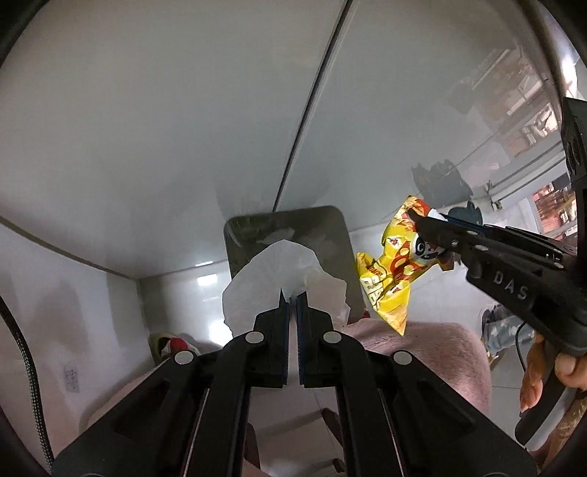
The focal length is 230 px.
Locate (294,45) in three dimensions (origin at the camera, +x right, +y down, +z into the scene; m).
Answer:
(0.000, -0.119, 0.104)

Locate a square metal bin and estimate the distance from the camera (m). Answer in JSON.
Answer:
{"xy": [338, 235], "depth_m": 0.366}

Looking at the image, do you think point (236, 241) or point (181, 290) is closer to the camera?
point (236, 241)

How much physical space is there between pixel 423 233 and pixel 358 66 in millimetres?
134

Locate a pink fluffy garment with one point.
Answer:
[440, 352]

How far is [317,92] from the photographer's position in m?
0.150

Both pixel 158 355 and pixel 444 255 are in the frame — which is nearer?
pixel 444 255

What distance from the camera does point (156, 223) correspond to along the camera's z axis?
10.83 inches

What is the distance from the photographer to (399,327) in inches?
6.49

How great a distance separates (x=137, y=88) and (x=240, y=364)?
6.26 inches

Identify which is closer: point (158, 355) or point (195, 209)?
point (195, 209)

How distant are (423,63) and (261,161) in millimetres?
186

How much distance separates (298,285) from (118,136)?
0.555ft

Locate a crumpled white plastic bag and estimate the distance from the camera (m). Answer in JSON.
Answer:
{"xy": [271, 275], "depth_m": 0.123}

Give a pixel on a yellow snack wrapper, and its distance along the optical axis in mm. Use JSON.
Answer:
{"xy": [389, 275], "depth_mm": 164}

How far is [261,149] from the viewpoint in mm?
205

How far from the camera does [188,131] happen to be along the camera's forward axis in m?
0.150

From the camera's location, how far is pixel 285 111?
0.539 feet

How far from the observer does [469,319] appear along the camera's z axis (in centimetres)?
80.2

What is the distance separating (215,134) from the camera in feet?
0.542

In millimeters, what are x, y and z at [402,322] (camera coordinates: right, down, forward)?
(91, 72, 164)
